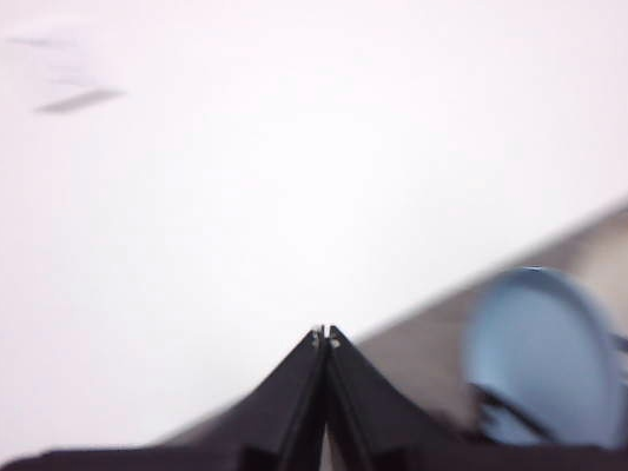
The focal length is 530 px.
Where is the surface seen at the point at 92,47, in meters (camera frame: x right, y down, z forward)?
(-0.264, -0.225, 0.648)

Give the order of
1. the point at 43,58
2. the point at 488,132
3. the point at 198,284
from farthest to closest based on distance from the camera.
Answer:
the point at 488,132, the point at 198,284, the point at 43,58

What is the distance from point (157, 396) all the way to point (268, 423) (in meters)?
0.744

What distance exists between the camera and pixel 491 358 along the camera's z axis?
58.2 centimetres

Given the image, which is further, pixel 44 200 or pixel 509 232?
pixel 509 232

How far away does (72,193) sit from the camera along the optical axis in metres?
0.675

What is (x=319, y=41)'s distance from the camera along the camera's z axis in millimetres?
750

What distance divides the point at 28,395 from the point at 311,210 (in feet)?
1.476

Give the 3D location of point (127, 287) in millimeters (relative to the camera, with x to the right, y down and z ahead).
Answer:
(-249, 70, 724)

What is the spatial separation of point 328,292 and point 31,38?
1.694 feet

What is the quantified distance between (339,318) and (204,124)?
0.367 metres

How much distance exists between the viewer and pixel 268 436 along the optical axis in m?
0.082

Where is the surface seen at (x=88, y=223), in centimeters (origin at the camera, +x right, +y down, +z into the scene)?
(-28.6, -1.6, 68.9)

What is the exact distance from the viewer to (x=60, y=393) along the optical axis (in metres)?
0.719

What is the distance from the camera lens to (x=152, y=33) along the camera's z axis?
0.670 meters

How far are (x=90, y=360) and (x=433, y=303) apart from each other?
21.30 inches

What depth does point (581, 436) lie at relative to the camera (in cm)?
46.3

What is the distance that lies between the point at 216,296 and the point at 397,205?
0.314 m

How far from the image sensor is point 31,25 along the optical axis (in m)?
0.620

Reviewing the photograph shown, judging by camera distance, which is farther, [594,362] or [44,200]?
[44,200]

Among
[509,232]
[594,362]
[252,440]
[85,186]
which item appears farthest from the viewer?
[509,232]

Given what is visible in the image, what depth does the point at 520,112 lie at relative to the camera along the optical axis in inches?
35.03

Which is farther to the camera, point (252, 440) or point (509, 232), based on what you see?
point (509, 232)
